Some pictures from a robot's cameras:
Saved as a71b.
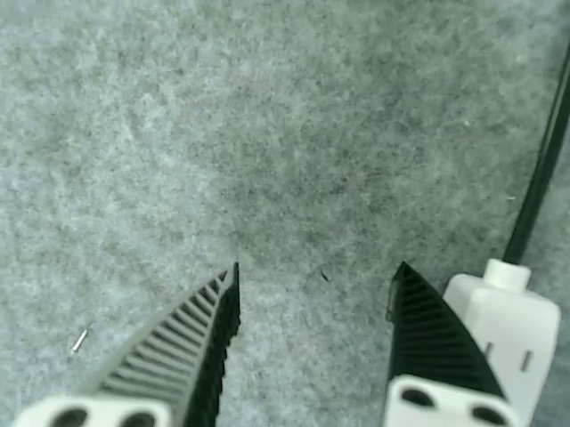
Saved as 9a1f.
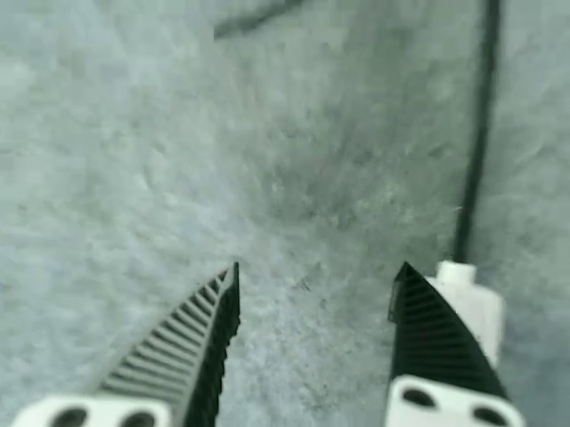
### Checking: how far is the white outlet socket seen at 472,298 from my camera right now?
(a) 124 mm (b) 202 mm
a

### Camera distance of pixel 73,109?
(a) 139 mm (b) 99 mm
a

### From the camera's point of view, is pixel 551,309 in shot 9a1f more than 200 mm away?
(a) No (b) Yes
a

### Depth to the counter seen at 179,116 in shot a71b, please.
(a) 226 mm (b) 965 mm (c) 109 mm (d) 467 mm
c

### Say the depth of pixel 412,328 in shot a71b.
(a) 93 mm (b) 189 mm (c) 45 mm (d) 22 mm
a

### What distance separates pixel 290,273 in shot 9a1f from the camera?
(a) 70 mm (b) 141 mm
b

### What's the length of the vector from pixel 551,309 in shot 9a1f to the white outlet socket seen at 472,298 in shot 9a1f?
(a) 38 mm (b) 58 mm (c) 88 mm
a

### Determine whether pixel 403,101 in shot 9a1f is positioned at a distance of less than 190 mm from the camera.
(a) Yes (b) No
a

